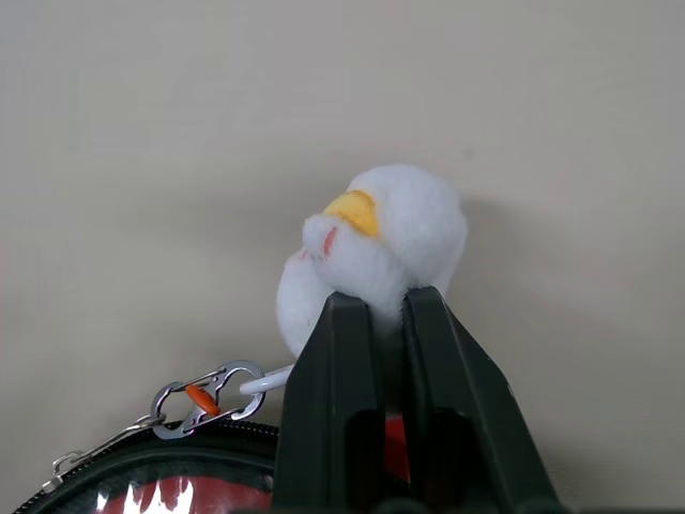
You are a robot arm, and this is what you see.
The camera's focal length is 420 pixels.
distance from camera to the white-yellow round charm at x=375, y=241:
9 centimetres
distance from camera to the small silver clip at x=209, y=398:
13 centimetres
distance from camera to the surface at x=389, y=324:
8 centimetres
